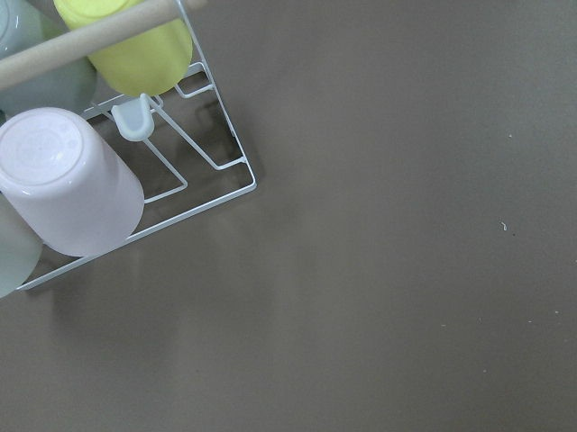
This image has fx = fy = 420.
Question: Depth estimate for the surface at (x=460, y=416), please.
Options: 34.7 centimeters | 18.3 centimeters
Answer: 34.7 centimeters

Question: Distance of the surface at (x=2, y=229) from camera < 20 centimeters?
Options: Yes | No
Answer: No

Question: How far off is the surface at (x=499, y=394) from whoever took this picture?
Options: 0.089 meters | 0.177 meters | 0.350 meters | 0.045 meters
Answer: 0.350 meters

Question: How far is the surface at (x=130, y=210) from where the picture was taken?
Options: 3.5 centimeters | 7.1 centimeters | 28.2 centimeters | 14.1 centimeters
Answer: 28.2 centimeters

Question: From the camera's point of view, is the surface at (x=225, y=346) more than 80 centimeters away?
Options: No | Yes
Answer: No

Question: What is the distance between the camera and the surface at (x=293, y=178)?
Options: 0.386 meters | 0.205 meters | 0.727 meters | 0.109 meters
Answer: 0.386 meters

